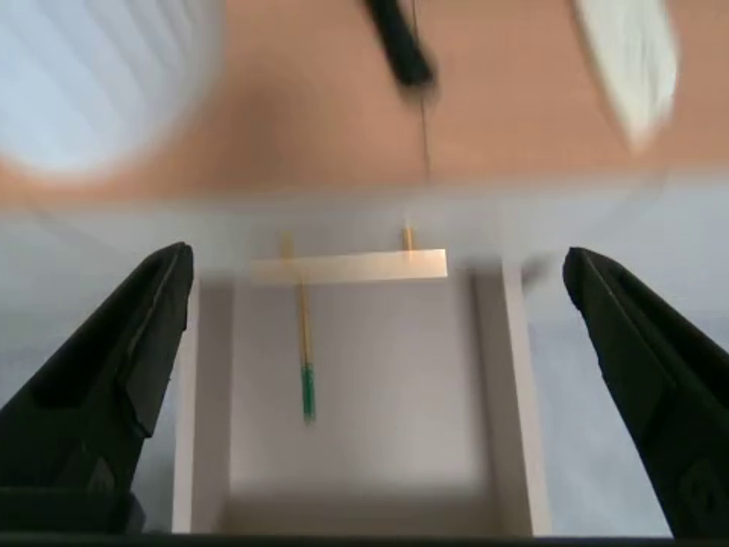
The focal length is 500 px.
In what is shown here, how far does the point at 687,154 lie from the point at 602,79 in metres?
0.059

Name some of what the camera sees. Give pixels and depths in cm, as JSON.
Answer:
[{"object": "green-tipped chopsticks", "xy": [304, 350], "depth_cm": 63.9}]

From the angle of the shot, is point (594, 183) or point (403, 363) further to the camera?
point (403, 363)

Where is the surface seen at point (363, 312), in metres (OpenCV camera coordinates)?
(-0.002, 0.051, 0.650)

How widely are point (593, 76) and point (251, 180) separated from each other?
7.65 inches

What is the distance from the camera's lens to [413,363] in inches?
24.96

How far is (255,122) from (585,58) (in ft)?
0.610

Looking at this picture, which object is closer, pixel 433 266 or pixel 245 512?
pixel 433 266

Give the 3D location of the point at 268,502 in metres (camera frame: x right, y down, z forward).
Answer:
(-0.119, 0.281, 0.604)

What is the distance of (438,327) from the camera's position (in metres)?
0.638

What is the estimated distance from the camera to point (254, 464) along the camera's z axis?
610 millimetres

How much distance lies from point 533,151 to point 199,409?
40.6 cm

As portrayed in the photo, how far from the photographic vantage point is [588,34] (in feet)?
0.906

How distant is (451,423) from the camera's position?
0.616 meters

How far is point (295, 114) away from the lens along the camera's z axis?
0.901ft

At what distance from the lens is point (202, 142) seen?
0.269m

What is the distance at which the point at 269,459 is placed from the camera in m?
0.614
